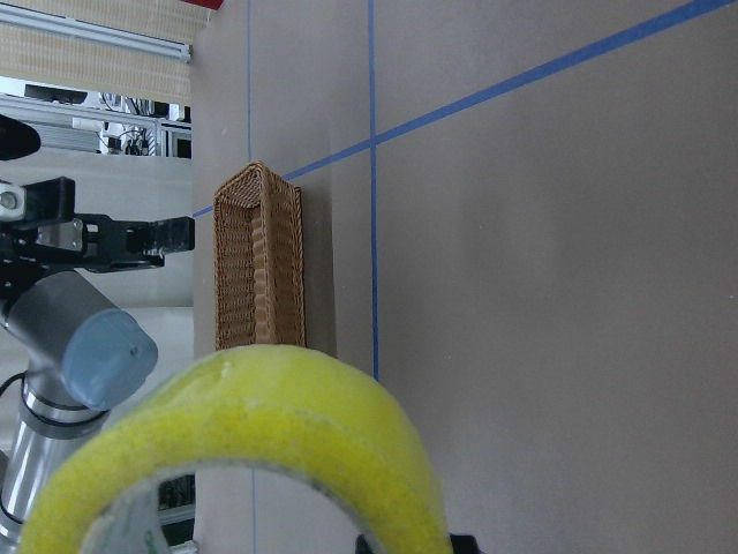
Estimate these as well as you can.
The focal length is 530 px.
Query: I want to know how far the spot at (195, 187) is from the spot at (157, 180). Give it in centimetres.
Result: 59.1 cm
Query: I want to know how far the spot at (379, 314) is from the spot at (655, 180). Give it in centimetres.
Result: 32.4 cm
Query: I want to know how far the spot at (308, 260) is from the spot at (644, 20). Give it in centimetres.
Result: 49.6 cm
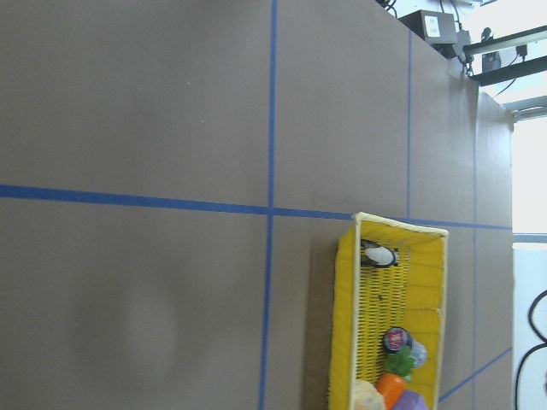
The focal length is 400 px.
Query: I want to know how far the spot at (332, 196) is from the spot at (97, 258). Give it in centimetres.
Result: 37.5 cm
Query: I want to know how far the spot at (172, 75) is from the spot at (40, 162). Give it in centimetres.
Result: 16.4 cm
Query: I want to know how far the spot at (97, 324) is from the spot at (297, 355). Give it in centimetres.
Result: 29.2 cm
